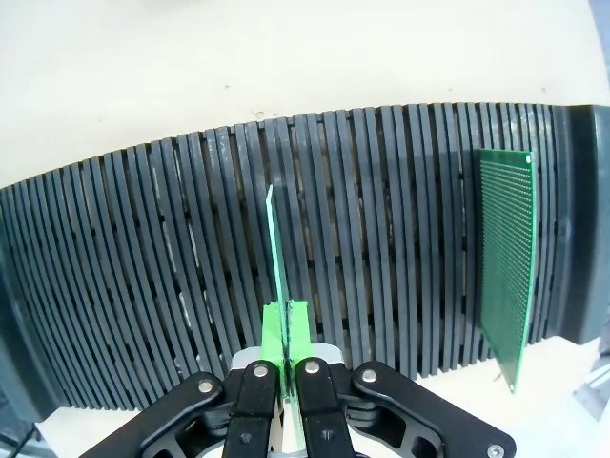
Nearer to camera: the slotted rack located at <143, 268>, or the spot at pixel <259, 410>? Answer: spot at pixel <259, 410>
